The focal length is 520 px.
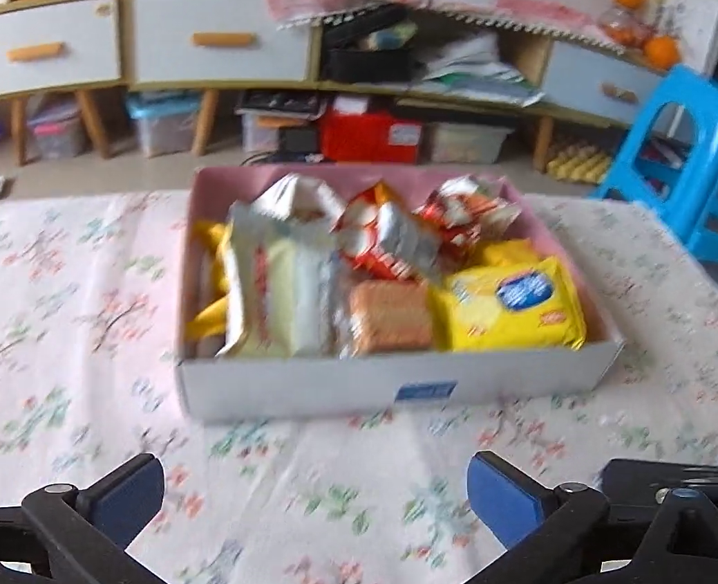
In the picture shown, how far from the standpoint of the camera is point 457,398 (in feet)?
0.904

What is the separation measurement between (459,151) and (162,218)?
992 millimetres

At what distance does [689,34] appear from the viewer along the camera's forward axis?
43.37 inches

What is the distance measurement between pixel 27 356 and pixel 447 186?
0.308 meters

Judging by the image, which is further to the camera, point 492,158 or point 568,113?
point 492,158

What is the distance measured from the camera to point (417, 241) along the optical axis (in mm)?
281

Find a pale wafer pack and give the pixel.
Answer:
[278, 290]

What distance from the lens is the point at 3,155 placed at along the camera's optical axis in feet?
3.368

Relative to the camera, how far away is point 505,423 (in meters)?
0.280

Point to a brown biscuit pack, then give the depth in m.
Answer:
(389,317), 0.256 m

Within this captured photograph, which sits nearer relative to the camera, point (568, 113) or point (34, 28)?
point (34, 28)

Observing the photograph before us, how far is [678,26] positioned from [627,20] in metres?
0.161

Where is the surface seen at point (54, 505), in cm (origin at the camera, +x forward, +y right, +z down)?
(7.8, -5.6, 3.9)

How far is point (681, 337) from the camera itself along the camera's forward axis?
37.5cm

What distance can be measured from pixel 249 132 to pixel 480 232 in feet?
2.881

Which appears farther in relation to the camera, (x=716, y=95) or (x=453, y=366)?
(x=716, y=95)

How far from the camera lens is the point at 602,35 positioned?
3.465 feet

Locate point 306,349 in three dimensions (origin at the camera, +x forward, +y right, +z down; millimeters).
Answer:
(248, -25, 27)

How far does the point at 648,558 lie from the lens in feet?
0.211

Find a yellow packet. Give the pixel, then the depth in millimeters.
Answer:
(517,307), 270 millimeters
